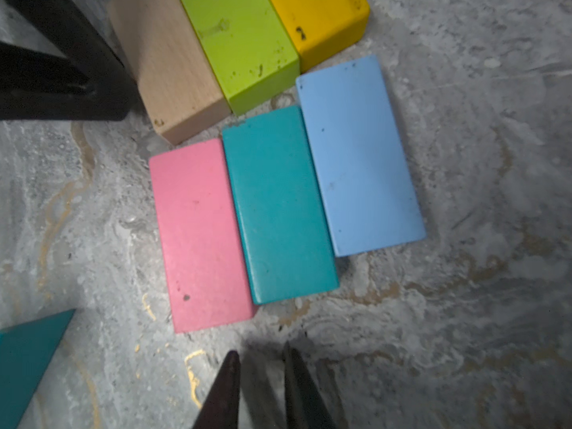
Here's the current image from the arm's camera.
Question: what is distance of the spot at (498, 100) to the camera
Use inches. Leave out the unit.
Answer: 4.1

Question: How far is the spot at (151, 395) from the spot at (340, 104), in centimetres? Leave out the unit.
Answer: 12.2

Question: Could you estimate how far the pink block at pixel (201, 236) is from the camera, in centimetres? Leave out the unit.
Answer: 9.0

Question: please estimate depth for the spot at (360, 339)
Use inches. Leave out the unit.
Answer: 3.9

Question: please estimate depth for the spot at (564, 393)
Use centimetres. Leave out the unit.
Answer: 9.4

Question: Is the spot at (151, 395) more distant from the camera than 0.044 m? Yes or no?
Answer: Yes.

